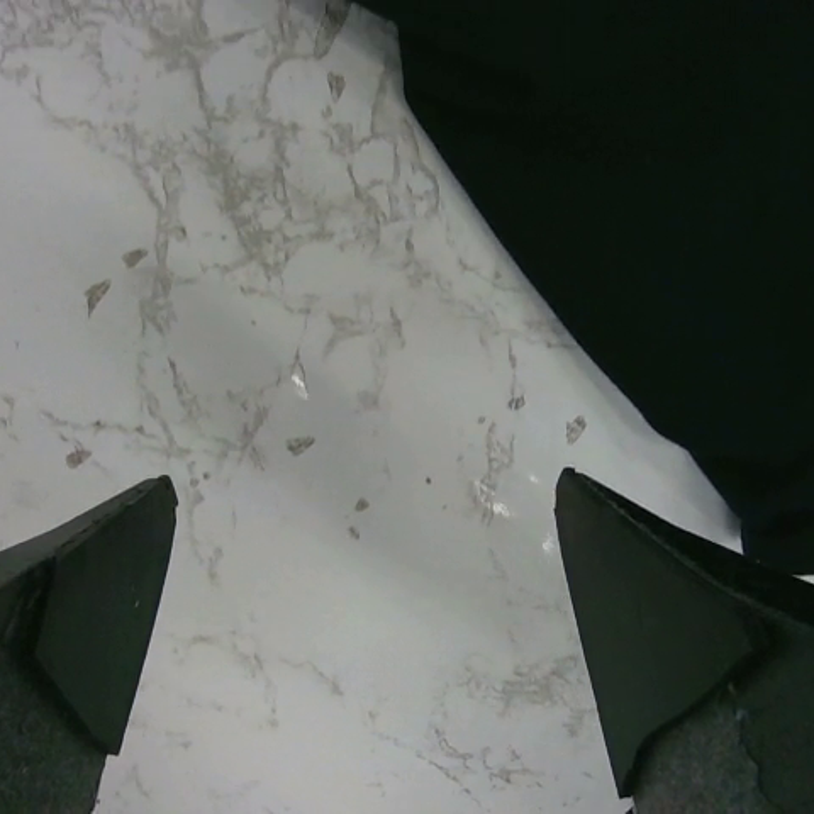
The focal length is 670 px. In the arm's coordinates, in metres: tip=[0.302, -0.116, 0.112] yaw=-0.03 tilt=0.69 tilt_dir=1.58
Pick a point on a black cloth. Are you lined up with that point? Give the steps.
Black cloth: pixel (682, 165)
Spot straight below the gripper: (375, 407)
Error right in the picture ≈ 0.101 m
Error up in the picture ≈ 0.083 m
Picture right, in the arm's axes = (cos(yaw), sin(yaw)) = (cos(-0.03), sin(-0.03)) = (1.000, -0.030)
Picture up, in the arm's axes = (-sin(yaw), cos(yaw)) = (0.030, 1.000)
Move = error right * picture right + error up * picture up = 0.101 * (1.000, -0.030) + 0.083 * (0.030, 1.000) = (0.103, 0.080) m
Goal = tip + move = (0.302, -0.116) + (0.103, 0.080) = (0.405, -0.036) m
Distance to move = sqrt(0.103^2 + 0.080^2) = 0.130 m
Lined up (within 0.02 m)? 0.130 >= 0.02, so no
